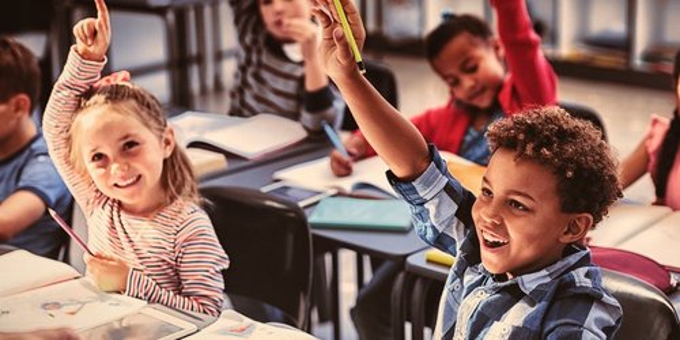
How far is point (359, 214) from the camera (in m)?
2.44
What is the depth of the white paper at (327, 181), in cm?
272.9
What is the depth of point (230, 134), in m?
3.03
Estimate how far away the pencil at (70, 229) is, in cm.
193.0
